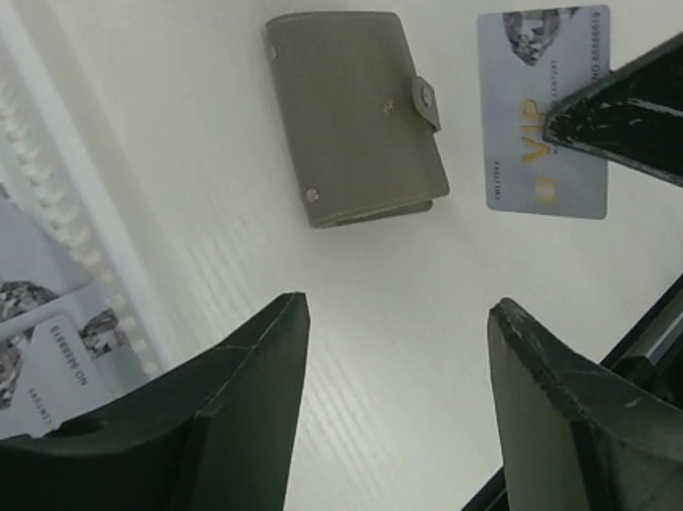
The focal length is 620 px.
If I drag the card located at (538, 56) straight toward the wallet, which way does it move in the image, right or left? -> left
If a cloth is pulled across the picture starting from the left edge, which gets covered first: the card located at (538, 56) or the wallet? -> the wallet
